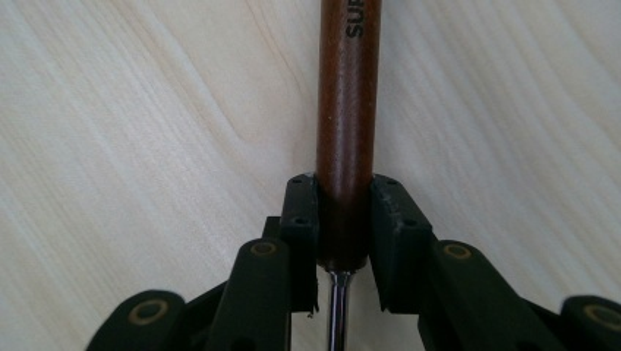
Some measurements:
Operator: Where along the depth axis is point 290,57, counting from the camera (centimetres)? No need to be exact.
Robot: 12 centimetres
Operator: What is the direct line distance between the thin steel shaft at 336,307 and point 141,41 (centimetres)? No need to be exact.
Robot: 12 centimetres
